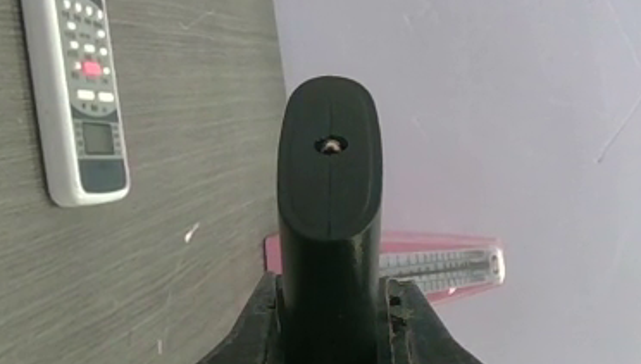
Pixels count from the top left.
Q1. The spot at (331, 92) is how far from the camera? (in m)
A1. 0.110 metres from the camera.

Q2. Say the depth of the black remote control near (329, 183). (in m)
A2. I'd say 0.099 metres.

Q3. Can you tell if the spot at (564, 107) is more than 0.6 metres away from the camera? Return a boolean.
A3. true

